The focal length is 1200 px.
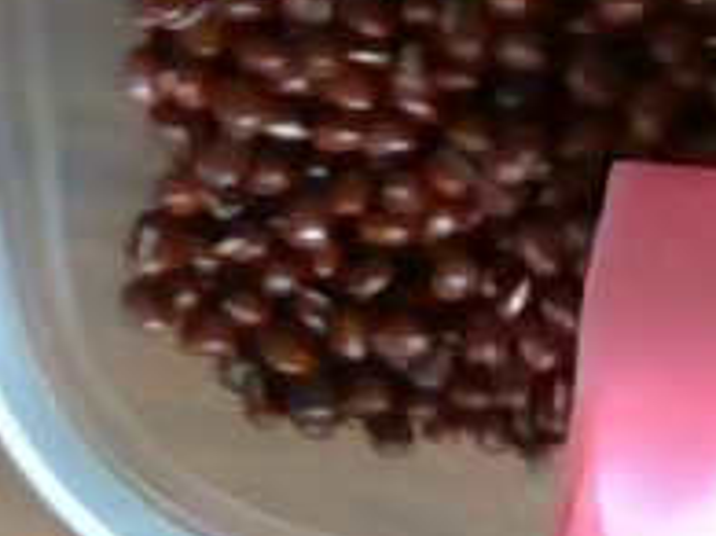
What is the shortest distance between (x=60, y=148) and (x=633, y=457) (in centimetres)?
7.0

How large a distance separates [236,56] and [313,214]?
2.0cm

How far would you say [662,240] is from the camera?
115mm

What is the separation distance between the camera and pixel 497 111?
136mm

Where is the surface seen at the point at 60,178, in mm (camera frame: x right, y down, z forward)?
(-32, -10, 138)

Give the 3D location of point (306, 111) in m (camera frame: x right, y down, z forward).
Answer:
(-0.005, -0.018, 0.139)

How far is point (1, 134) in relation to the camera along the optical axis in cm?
12.9

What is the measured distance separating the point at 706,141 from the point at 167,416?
5.21 inches

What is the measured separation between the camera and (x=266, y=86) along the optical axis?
138 mm

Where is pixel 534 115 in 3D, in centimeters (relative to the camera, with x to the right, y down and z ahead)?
(2.0, -1.8, 13.5)

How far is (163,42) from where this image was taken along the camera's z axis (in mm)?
138

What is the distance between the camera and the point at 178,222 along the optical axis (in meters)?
0.148

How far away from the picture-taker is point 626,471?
10.9 centimetres

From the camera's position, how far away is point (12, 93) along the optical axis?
12.8 centimetres

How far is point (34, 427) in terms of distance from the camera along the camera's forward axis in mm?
139
